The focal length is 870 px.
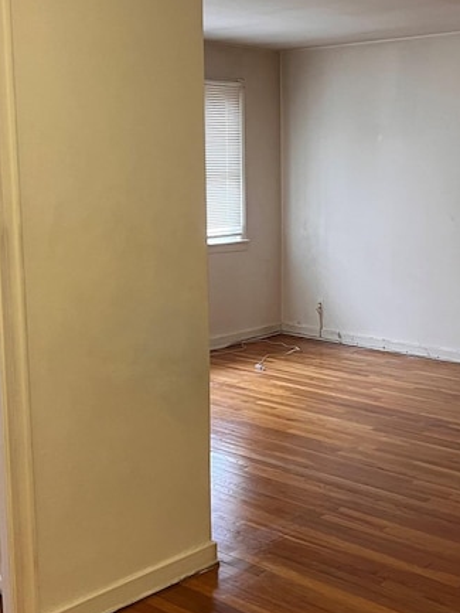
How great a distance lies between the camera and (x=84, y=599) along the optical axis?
119 inches

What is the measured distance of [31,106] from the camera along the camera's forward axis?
269cm

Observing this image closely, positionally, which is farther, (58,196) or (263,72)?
(263,72)

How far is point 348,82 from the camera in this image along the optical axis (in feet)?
22.9

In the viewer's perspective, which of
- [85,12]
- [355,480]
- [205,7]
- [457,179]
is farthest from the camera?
[457,179]

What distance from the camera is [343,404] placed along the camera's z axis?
18.4ft

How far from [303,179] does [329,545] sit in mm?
4400

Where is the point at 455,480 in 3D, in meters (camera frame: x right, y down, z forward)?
(1.12, 0.86, 4.26)

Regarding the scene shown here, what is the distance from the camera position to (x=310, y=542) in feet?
11.9

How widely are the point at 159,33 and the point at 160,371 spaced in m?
1.19

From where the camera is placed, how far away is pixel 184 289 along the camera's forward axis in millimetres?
3211

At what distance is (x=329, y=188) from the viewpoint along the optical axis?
7.28 metres

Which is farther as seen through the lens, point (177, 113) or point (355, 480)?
point (355, 480)

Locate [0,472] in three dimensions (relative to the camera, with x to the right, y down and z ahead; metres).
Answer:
(-0.74, 0.53, 2.88)

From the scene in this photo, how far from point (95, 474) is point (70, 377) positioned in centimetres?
37

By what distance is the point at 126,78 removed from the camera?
9.62 ft

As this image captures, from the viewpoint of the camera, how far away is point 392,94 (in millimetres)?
6720

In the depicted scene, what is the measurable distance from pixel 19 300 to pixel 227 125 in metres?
4.69

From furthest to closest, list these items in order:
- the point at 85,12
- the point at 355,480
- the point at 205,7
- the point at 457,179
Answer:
the point at 457,179 > the point at 205,7 > the point at 355,480 > the point at 85,12

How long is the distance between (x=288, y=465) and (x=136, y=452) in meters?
1.56

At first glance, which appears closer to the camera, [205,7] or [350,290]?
[205,7]

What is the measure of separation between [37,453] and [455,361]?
14.6ft

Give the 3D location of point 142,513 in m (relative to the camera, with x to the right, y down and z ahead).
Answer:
(-0.31, 0.74, 3.17)
